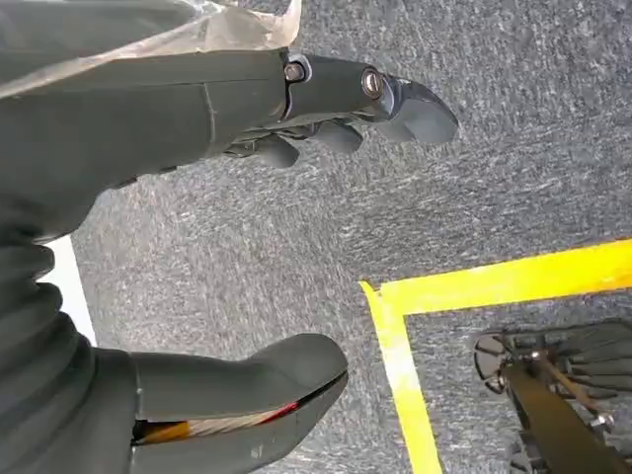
1. How far is the point at (497, 132) from where the picture was taken (meters)?
0.612 m.
2. I want to know how far the point at (361, 190) is from the camera. (in meters)
The depth is 0.781 m.
3. Please report the distance between the lens and the point at (452, 208). (in meters)
Roughly 0.674 m.
4. what depth is the point at (285, 306) at
(in meters)
The point at (285, 306) sits about 0.954 m away.
5. Does the point at (222, 279) or the point at (608, 38) sit farther from the camera?
The farther one is the point at (222, 279).
6. In this image, is the point at (520, 62) over 1.4 m away from the camera? Write 1 for yes and 0 for no.
0
7. Between the point at (285, 306) and the point at (497, 132), how far is it (meters)?
roughly 0.569 m
